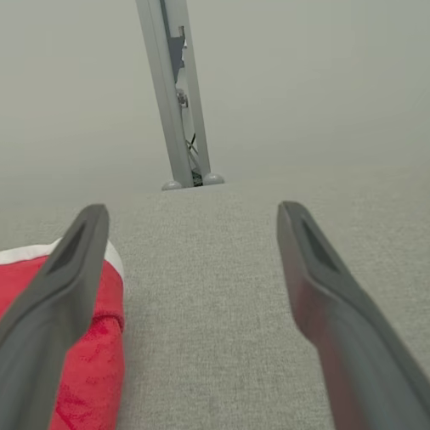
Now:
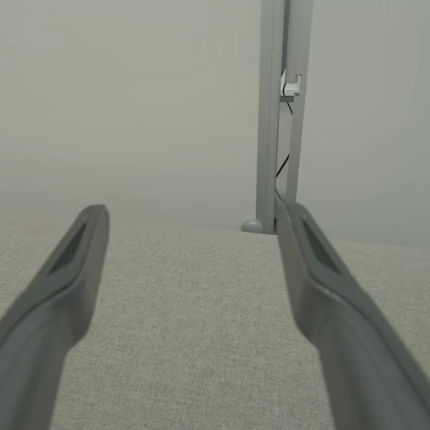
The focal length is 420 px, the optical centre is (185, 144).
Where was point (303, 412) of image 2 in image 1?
[189, 340]
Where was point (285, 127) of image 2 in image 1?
[182, 80]
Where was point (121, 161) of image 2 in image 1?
[26, 149]
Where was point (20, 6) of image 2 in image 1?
out of view
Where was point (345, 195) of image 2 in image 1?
[251, 136]
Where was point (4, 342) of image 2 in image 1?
on the gripper
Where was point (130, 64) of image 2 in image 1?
[9, 45]
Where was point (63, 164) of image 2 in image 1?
out of view
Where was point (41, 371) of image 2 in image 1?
on the gripper
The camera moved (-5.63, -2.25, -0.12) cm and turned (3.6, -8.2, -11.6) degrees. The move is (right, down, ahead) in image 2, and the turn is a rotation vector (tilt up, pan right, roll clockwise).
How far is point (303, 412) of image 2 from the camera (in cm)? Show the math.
In image 1: (189, 340)
Lens distortion: small
Corrected for the turn = (189, 340) rotated by (-3.6, 8.2, 11.6) degrees = (206, 377)
Shift in x = 206 − 303 = -97 px
Pixels from centre = 206 − 185 = 21 px
Depth = (focal length × move right − pixels from centre × move ahead) / shift = (420 × (-5.63) − 21 × (-0.12)) / (-97) = (-2364.6 − (-2.52)) / (-97) = -2362.08 / (-97) = 24.4 cm
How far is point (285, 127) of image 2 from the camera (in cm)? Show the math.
In image 1: (182, 80)
Lens distortion: small
Corrected for the turn = (182, 80) rotated by (-3.6, 8.2, 11.6) degrees = (252, 113)
Shift in x = 252 − 285 = -33 px
Pixels from centre = 252 − 185 = 67 px
Depth = (focal length × move right − pixels from centre × move ahead) / shift = (420 × (-5.63) − 67 × (-0.12)) / (-33) = (-2364.6 − (-8.04)) / (-33) = -2356.56 / (-33) = 71.4 cm
